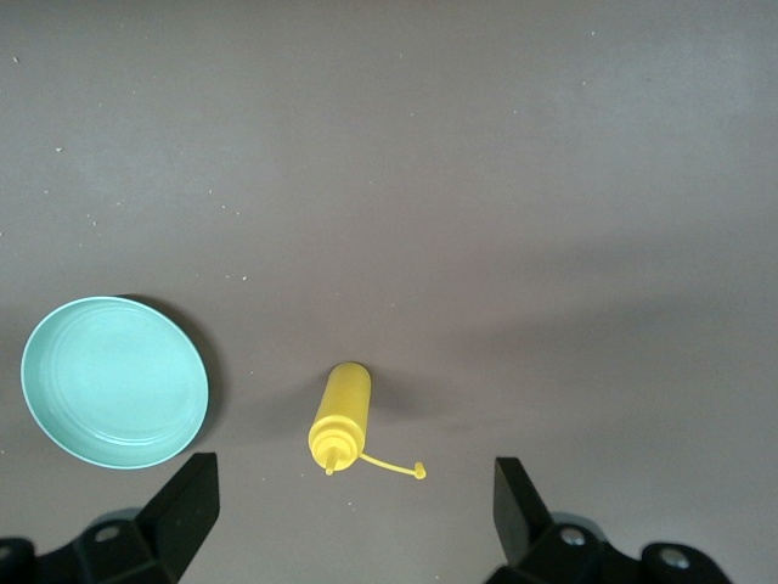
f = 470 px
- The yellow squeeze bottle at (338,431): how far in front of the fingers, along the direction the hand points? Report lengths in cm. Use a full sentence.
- Measured along the approach axis, the fingertips are short of the yellow squeeze bottle at (338,431) by 21 centimeters.
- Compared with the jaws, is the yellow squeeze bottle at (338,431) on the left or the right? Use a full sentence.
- Relative to my fingers, the yellow squeeze bottle at (338,431) is on my left.
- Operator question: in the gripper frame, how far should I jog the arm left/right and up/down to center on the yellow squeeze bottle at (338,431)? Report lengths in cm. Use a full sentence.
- To line the gripper up with the yellow squeeze bottle at (338,431) in its own frame, it should move 3 centimeters to the left and 8 centimeters down.
